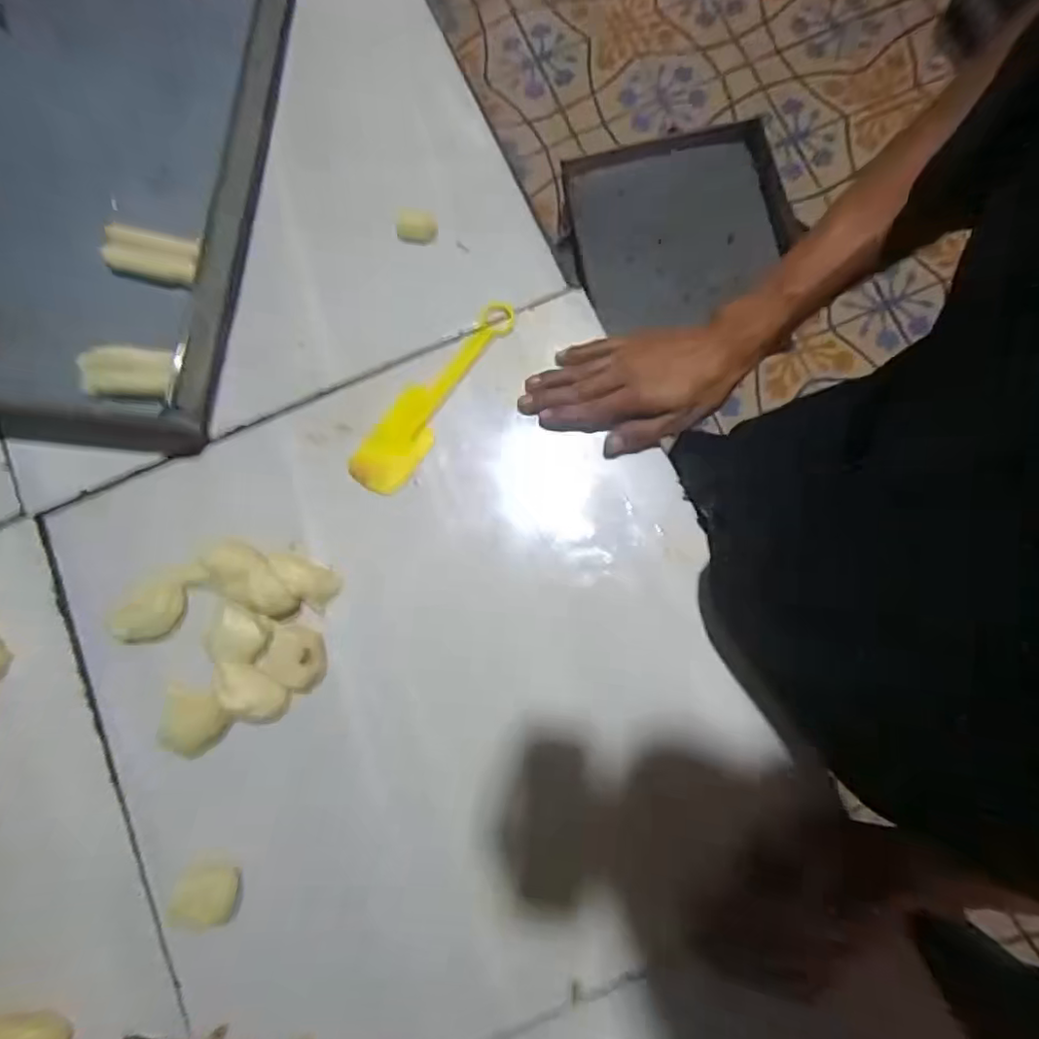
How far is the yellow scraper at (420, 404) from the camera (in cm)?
48.0
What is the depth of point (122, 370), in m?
0.47
